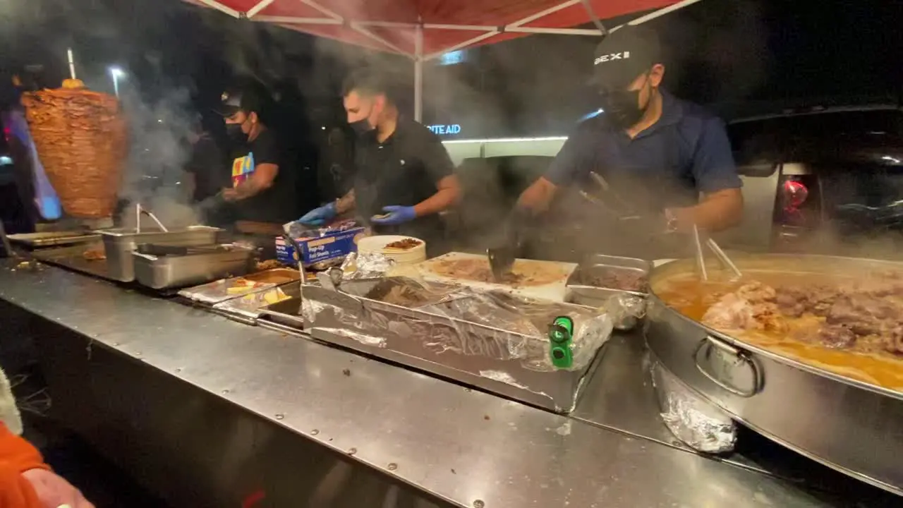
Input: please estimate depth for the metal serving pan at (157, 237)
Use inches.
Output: Around 60.6 inches.
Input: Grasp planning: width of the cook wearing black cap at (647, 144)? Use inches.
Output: 22.7 inches or so.
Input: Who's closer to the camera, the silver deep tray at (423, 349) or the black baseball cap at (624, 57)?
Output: The silver deep tray is in front.
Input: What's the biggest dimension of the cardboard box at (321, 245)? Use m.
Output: It's 0.262 metres long.
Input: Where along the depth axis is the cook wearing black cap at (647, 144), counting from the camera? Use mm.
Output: I'd say 1647 millimetres.
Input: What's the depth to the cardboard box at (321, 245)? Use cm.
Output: Roughly 155.4 centimetres.
